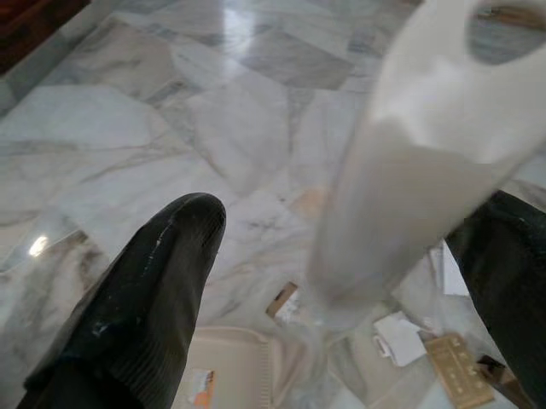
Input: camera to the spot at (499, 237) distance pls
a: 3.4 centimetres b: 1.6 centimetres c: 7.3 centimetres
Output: c
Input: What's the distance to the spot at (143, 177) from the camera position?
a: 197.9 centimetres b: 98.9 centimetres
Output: b
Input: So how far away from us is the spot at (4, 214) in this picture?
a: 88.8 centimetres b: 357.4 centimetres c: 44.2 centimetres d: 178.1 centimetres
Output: a
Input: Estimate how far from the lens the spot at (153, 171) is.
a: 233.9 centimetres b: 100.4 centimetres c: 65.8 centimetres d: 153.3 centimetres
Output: b
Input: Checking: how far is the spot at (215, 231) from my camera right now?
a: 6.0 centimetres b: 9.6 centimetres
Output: b
